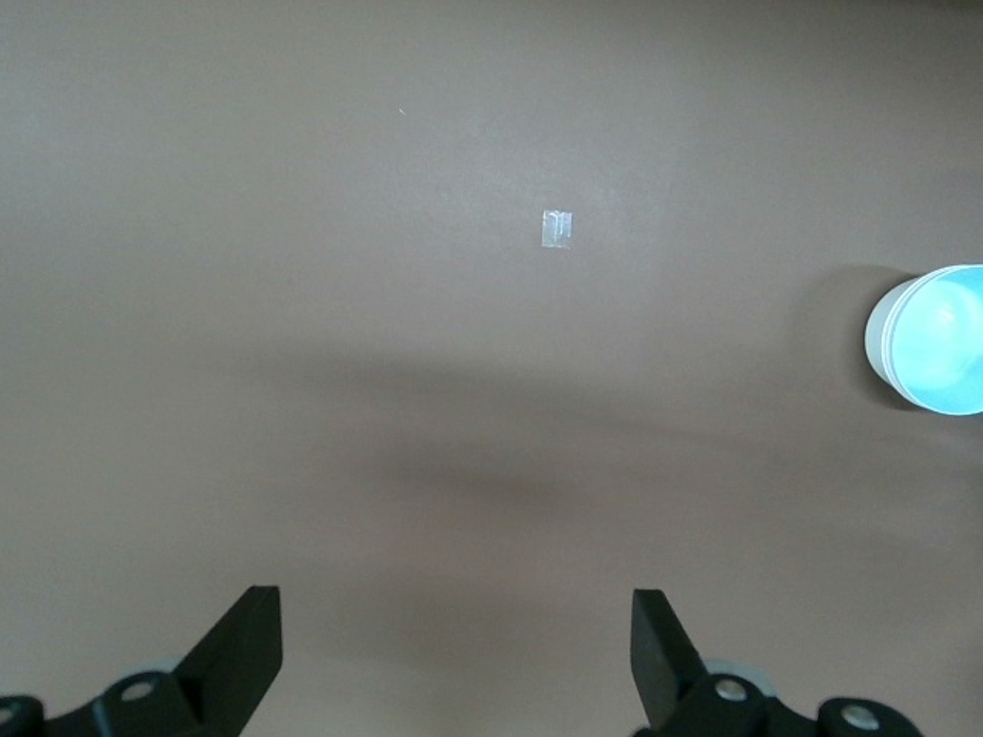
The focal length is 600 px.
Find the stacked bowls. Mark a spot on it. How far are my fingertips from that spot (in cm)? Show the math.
Where the fingertips would meet: at (458, 600), depth ≈ 16.4 cm
Stacked bowls: at (936, 343), depth ≈ 51.0 cm
Forward = object depth − fingertip depth = 51.0 − 16.4 = 34.6 cm
Right of the fingertips ≈ 39.0 cm
Down from the fingertips ≈ -9.0 cm
Distance = √(forward² + right² + down²) = √(34.6² + 39.0² + (-9.0)²) = 52.9 cm
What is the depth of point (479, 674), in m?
0.58
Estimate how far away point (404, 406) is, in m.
0.54
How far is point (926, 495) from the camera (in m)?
0.54
